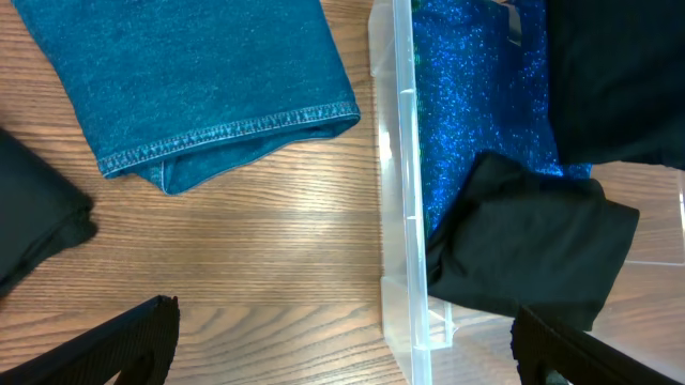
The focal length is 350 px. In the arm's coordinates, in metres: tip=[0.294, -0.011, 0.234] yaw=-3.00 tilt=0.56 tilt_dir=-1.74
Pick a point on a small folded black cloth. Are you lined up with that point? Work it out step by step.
Small folded black cloth: pixel (32, 230)
Spot straight below the gripper: (296, 245)
Offset right in the picture ~ -0.206 m
Offset up in the picture ~ 0.016 m
Picture right, in the arm's axes = (cos(yaw), sin(yaw)) = (cos(-3.00), sin(-3.00)) = (-0.990, -0.141)
Picture up, in the arm's axes = (-sin(yaw), cos(yaw)) = (0.141, -0.990)
Move = offset right * picture right + offset up * picture up = -0.206 * (-0.990, -0.141) + 0.016 * (0.141, -0.990) = (0.206, 0.013) m
New position = tip + move = (0.294, -0.011) + (0.206, 0.013) = (0.500, 0.002) m
Length of the move = sqrt(0.206**2 + 0.013**2) = 0.206 m
Lined up (within 0.02 m)? 0.206 >= 0.02, so no
